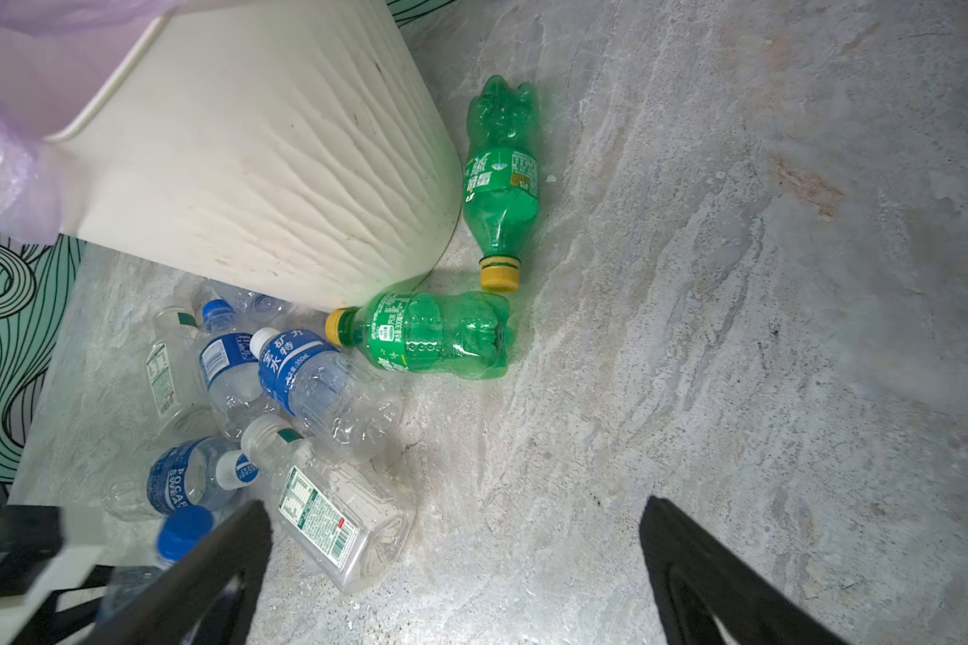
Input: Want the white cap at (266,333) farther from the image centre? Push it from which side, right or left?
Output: Right
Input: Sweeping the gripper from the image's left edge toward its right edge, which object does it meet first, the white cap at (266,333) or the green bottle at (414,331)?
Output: The white cap
